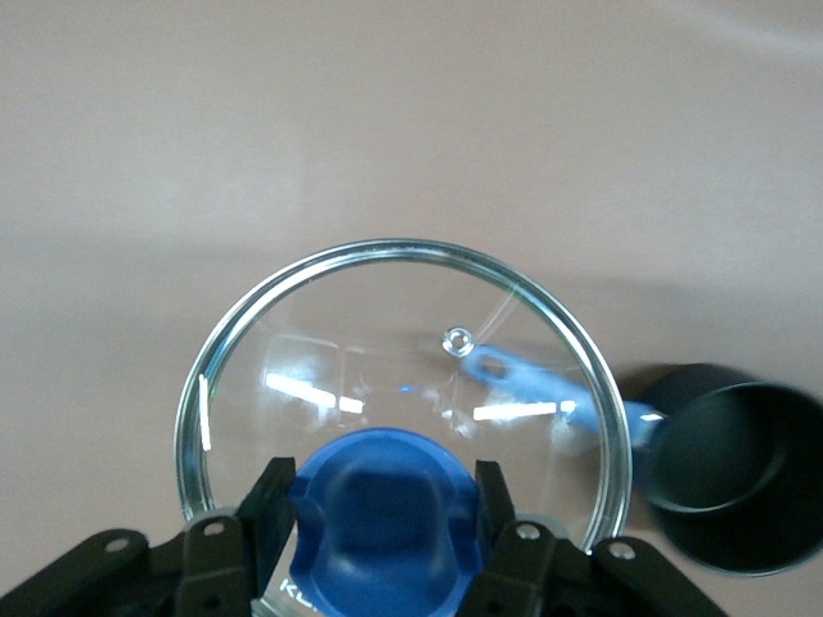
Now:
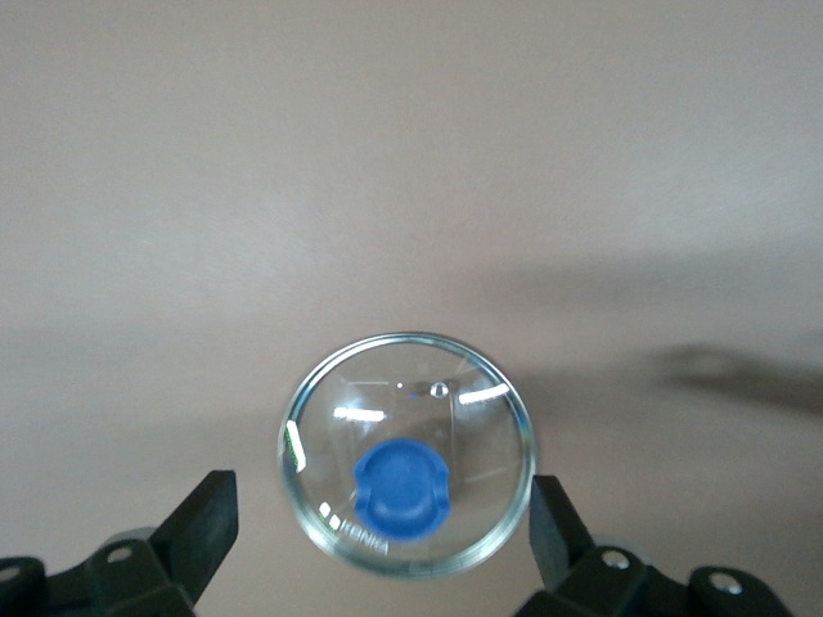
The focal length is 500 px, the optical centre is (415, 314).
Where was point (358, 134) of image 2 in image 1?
[227, 148]
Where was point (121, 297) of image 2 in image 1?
[57, 228]
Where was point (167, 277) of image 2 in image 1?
[89, 220]
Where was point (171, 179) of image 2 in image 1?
[100, 155]
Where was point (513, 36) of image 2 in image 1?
[338, 102]
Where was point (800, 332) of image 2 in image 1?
[500, 337]
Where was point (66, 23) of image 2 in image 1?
[42, 35]
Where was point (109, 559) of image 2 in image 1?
on the gripper
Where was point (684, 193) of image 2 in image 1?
[437, 229]
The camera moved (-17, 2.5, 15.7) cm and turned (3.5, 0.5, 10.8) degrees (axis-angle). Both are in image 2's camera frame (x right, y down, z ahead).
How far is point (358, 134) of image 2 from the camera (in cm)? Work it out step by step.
In image 1: (227, 148)
Lens distortion: small
Without the rotation = (227, 148) rotated by (-3.5, -0.5, -10.8) degrees = (200, 218)
Parallax in x = 200 - 358 = -158 px
Pixels from centre = 200 - 415 = -215 px
Depth = (focal length · move right - pixels from centre · move ahead) / parallax = (500 · (-17) - (-215) · 15.7) / (-158) = (-8500 - (-3375.5)) / (-158) = -5124.5 / (-158) = 32.4 cm
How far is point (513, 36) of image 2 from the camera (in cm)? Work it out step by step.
In image 1: (338, 102)
Lens distortion: small
Without the rotation = (338, 102) rotated by (-3.5, -0.5, -10.8) degrees = (301, 155)
Parallax in x = 301 - 513 = -212 px
Pixels from centre = 301 - 415 = -114 px
Depth = (focal length · move right - pixels from centre · move ahead) / parallax = (500 · (-17) - (-114) · 15.7) / (-212) = (-8500 - (-1789.8)) / (-212) = -6710.2 / (-212) = 31.7 cm
